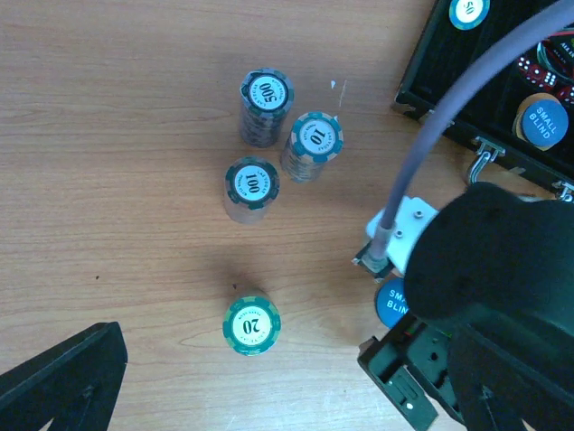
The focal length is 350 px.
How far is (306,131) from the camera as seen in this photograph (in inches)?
10.45

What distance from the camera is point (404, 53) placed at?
1.203ft

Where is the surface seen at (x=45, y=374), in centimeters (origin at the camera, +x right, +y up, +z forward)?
(-4.5, -3.0, 6.5)

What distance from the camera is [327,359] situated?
31.2 centimetres

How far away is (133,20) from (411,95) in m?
0.267

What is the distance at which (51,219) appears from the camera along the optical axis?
29.2cm

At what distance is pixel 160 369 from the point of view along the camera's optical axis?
0.290m

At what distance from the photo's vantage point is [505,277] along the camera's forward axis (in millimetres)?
103

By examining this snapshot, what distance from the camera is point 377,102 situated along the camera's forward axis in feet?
1.161

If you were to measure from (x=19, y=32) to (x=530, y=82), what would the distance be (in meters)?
0.491

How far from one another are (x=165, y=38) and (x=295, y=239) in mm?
224

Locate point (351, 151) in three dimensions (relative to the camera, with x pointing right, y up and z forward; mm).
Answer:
(62, 62, 342)

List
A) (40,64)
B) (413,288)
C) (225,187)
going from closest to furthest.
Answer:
(413,288), (225,187), (40,64)

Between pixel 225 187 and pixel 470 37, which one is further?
pixel 470 37

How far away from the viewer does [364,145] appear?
1.134ft

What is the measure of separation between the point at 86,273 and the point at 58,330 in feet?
0.162

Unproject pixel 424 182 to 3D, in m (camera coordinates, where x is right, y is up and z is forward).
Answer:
(0.136, 0.032, 0.350)

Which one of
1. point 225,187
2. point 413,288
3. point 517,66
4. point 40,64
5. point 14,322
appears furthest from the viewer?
point 517,66

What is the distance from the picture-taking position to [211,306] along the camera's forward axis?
30.3 cm

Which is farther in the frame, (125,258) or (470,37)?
(470,37)

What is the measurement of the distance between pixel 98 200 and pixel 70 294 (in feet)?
0.266

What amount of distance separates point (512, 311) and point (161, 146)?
0.959 ft

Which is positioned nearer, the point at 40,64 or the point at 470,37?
the point at 40,64
